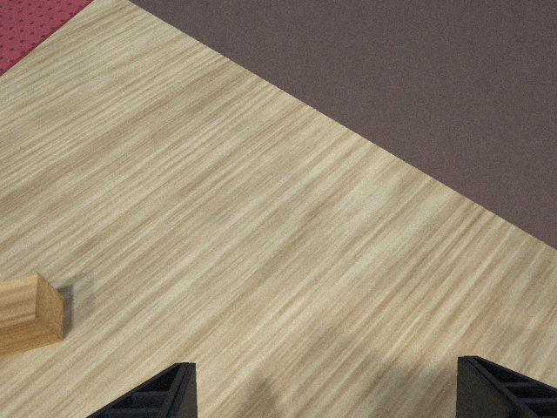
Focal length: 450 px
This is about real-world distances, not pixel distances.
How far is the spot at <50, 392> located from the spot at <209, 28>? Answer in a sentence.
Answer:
In the real scene, the spot at <50, 392> and the spot at <209, 28> are separated by 1.610 m, point to point.
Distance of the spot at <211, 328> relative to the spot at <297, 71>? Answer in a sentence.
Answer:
distance from the spot at <297, 71> to the spot at <211, 328> is roughly 1.336 m
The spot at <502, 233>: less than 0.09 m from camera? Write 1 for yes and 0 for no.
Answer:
0
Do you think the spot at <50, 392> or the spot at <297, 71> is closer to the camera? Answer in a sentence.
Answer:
Of the spot at <50, 392> and the spot at <297, 71>, the camera is closer to the spot at <50, 392>.
